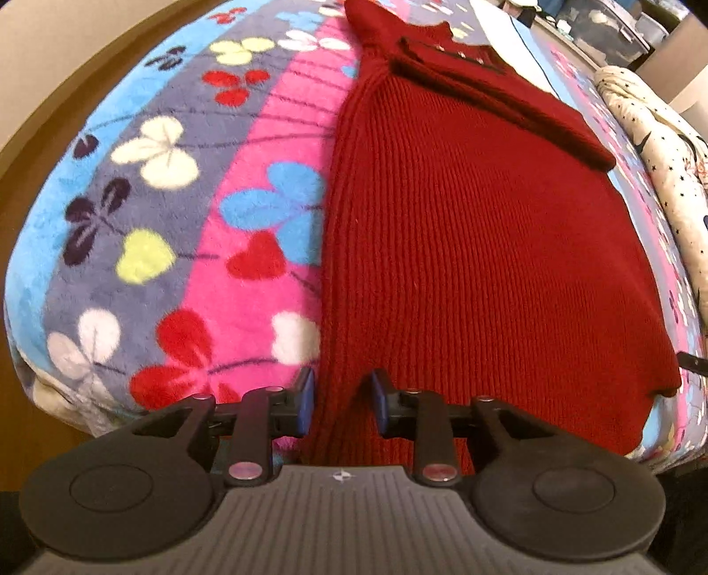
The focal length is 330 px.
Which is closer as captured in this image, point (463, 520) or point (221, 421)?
point (463, 520)

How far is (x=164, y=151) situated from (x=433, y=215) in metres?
0.20

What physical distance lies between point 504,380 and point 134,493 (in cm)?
20.3

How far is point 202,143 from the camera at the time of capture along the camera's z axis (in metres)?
0.20

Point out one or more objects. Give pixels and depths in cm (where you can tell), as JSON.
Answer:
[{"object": "cream star-print duvet", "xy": [664, 168]}, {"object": "flowered fleece blanket", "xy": [146, 207], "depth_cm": 17.3}, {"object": "dark red knitted sweater", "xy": [478, 247], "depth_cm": 22.7}]

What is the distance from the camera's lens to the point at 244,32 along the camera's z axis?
27.3cm

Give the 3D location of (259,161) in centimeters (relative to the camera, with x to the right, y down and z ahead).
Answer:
(-5.8, -9.2, 20.8)

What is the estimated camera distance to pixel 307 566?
0.04 metres

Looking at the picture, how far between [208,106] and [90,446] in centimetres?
25.0

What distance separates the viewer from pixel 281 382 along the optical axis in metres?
0.17

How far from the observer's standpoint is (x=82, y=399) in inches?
5.52

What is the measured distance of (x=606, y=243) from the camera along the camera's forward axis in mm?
297

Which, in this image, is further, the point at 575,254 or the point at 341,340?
the point at 575,254

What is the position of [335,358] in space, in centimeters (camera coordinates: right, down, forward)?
(-0.5, 3.1, 16.0)

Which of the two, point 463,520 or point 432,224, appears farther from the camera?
point 432,224

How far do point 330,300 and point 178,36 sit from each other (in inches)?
14.56

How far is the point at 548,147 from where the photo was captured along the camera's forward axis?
0.34 meters

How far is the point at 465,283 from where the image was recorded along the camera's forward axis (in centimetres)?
21.2
